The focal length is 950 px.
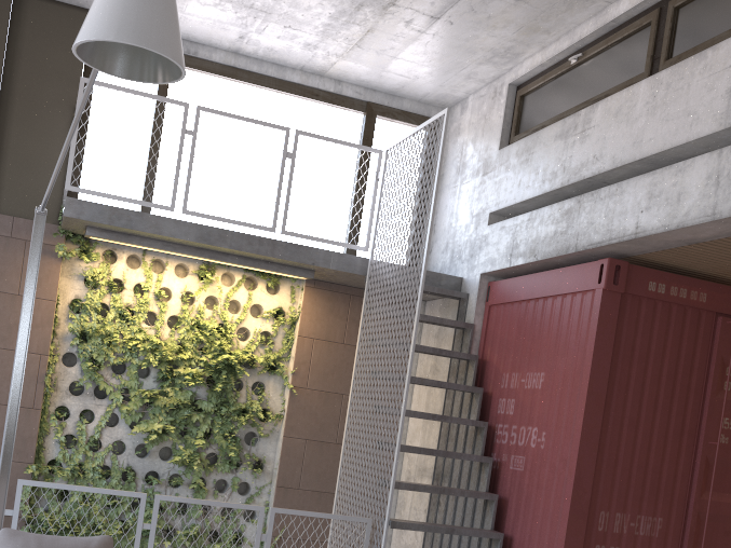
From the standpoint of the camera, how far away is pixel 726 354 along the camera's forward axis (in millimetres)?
7305

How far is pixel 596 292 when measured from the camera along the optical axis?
7075 mm

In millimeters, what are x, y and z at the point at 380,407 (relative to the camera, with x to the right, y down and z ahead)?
(125, 1091, 7738)

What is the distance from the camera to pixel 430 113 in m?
10.3

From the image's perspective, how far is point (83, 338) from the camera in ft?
29.7

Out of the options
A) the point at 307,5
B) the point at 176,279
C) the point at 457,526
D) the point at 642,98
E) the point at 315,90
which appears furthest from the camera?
the point at 315,90

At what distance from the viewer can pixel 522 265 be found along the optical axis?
26.7 ft

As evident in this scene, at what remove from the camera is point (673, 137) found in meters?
6.45

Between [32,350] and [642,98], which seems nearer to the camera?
[642,98]

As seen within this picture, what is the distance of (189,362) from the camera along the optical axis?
911 centimetres

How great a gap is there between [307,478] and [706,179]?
194 inches

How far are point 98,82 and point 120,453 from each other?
339 cm

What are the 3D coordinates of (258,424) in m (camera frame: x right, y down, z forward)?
(-1.05, 1.46, 9.15)

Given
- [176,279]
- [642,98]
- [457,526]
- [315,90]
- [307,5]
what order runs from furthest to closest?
[315,90]
[176,279]
[307,5]
[457,526]
[642,98]

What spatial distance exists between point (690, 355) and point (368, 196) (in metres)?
3.93

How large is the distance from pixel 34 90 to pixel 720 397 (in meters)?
6.46

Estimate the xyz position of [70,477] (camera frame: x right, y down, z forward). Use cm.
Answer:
(-276, 188, 860)

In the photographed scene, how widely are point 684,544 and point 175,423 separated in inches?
187

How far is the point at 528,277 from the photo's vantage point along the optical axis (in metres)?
8.11

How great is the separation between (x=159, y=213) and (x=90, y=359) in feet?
5.10

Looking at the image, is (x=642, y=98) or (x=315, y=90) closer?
(x=642, y=98)

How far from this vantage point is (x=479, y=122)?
31.2 feet

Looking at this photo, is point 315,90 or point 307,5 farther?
point 315,90
